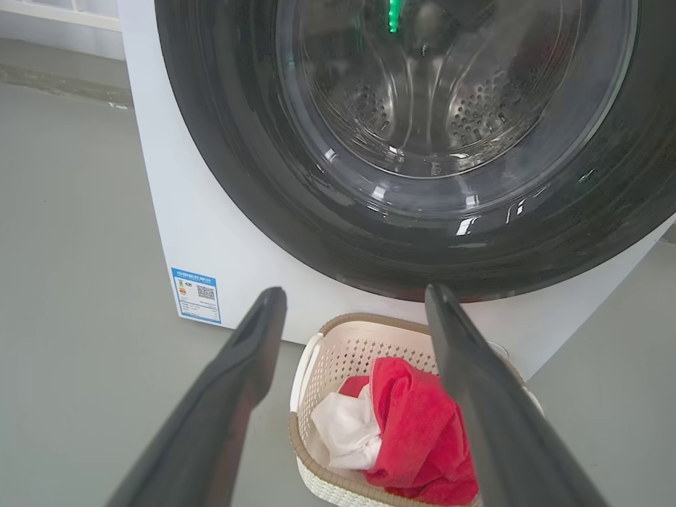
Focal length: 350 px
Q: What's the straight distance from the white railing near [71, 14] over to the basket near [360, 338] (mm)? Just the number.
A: 1257
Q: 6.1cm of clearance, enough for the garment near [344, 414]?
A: No
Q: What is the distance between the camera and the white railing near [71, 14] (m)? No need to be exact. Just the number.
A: 0.96
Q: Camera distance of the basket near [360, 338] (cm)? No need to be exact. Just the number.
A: 52
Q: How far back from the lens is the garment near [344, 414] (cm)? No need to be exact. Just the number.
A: 47
